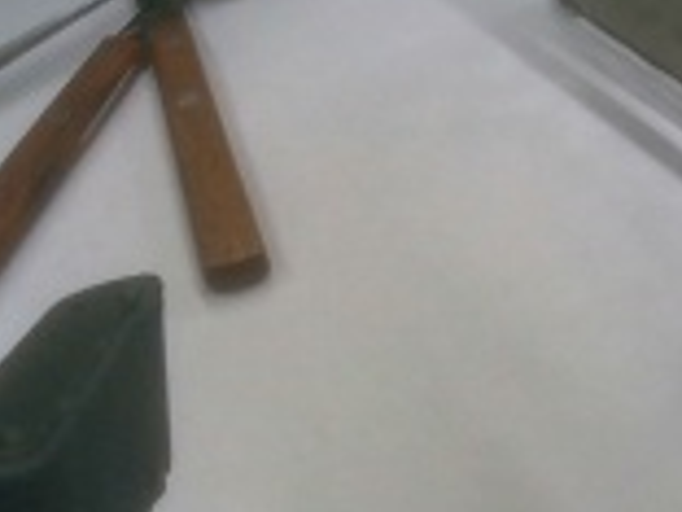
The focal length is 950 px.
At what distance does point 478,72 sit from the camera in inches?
10.78

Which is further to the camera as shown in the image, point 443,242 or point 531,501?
point 443,242

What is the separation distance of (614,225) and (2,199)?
0.508ft

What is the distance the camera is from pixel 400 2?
0.298m

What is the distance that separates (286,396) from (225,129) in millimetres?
91

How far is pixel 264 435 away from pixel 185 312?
40 mm

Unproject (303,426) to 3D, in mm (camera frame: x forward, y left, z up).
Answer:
(205, 8, -37)

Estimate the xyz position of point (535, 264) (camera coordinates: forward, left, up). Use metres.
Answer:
(0.227, -0.047, -0.002)

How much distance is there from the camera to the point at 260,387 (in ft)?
0.697

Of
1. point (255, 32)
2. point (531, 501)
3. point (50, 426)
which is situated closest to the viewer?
point (50, 426)

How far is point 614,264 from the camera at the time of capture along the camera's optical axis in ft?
0.738

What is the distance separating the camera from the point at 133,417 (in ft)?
0.296

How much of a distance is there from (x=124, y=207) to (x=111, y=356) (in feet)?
0.566

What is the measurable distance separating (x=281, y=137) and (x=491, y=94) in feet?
0.197

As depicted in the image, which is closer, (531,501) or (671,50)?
(531,501)

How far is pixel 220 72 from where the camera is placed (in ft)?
0.935

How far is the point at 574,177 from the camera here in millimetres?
244

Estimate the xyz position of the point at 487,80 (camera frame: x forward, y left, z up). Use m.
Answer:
(0.271, -0.042, 0.050)

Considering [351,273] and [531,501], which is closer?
[531,501]

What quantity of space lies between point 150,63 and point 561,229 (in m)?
0.131

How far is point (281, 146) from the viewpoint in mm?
261

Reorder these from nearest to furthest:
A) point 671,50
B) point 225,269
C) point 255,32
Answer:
1. point 225,269
2. point 671,50
3. point 255,32

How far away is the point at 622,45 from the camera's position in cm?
27.2
